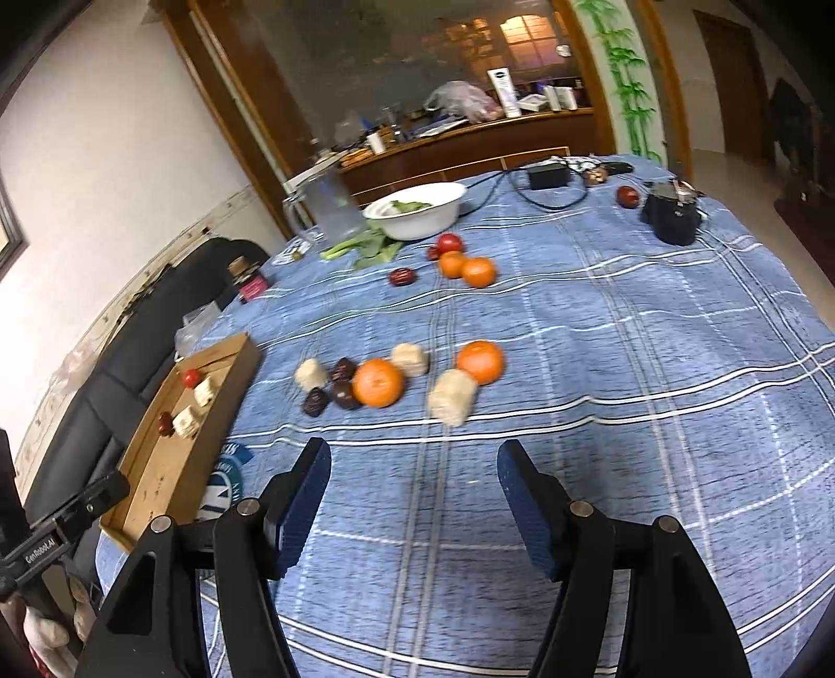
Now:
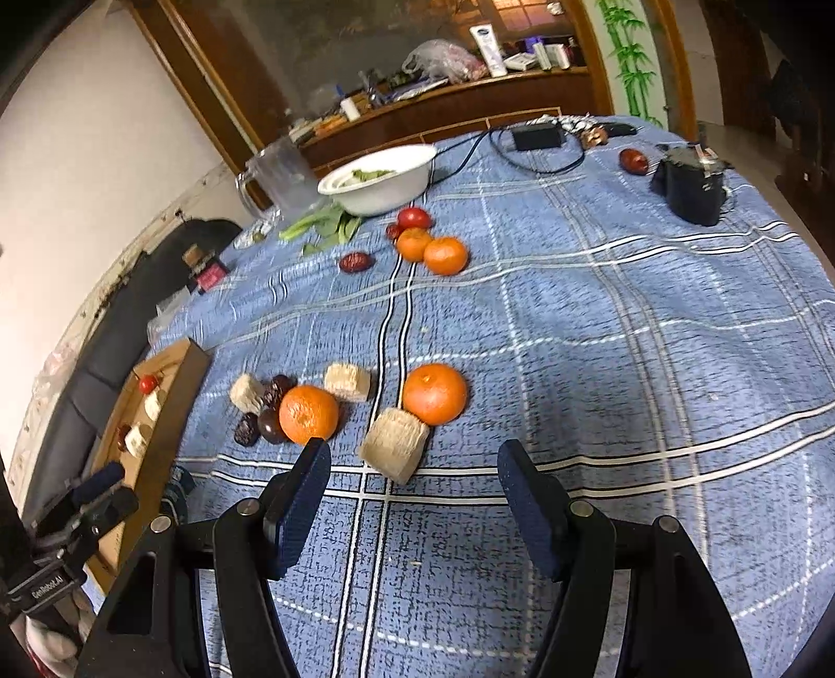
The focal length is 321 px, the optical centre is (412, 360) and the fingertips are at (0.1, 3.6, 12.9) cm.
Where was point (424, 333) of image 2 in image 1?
[466, 326]
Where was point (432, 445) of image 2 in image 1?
[478, 400]
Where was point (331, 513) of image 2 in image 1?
[398, 456]
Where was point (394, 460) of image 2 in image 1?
[451, 411]
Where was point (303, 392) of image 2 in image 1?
[377, 363]
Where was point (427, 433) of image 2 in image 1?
[474, 391]
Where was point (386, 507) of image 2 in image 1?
[445, 445]
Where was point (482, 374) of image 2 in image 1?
[513, 352]
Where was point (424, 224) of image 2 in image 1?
[460, 248]
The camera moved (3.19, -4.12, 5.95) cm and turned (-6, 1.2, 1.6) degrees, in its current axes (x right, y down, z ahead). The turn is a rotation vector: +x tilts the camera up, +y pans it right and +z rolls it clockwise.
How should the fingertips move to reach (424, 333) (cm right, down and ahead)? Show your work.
Match in image 1: (466, 326)
Lens distortion: small
Corrected for the turn = (466, 326) rotated by (6, -1.2, -1.6) degrees = (459, 290)
Shift in y = 290 - 333 = -43 px
Pixels from centre = 290 - 360 = -70 px
Depth = (focal length · move down - pixels from centre · move ahead) / shift = (321 · (-4.12) - (-70) · 5.95) / (-43) = (-1322.52 - (-416.5)) / (-43) = -906.02 / (-43) = 21.1 cm
Right of the camera = (x - centre x) · depth / focal length = (424 - 412) · 21.1 / 321 = 0.8 cm
Down from the camera = (y - centre y) · depth / focal length = (333 - 360) · 21.1 / 321 = -1.8 cm
From the fingertips = (right, down, depth) - fingertips = (0.8, -1.8, 21.1) - (0.1, 3.6, 12.9) = (0.7, -5.4, 8.2) cm
Would the fingertips close on that exact spot? no
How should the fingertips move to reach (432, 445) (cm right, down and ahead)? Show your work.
Match in image 1: (478, 400)
Lens distortion: small
Corrected for the turn = (478, 400) rotated by (6, -1.2, -1.6) degrees = (471, 364)
Shift in y = 364 - 445 = -81 px
Pixels from centre = 364 - 360 = 4 px
Depth = (focal length · move down - pixels from centre · move ahead) / shift = (321 · (-4.12) - 4 · 5.95) / (-81) = (-1322.52 - 23.8) / (-81) = -1346.32 / (-81) = 16.6 cm
Right of the camera = (x - centre x) · depth / focal length = (432 - 412) · 16.6 / 321 = 1.0 cm
Down from the camera = (y - centre y) · depth / focal length = (445 - 360) · 16.6 / 321 = 4.4 cm
From the fingertips = (right, down, depth) - fingertips = (1.0, 4.4, 16.6) - (0.1, 3.6, 12.9) = (0.9, 0.8, 3.7) cm
Would the fingertips close on that exact spot? no
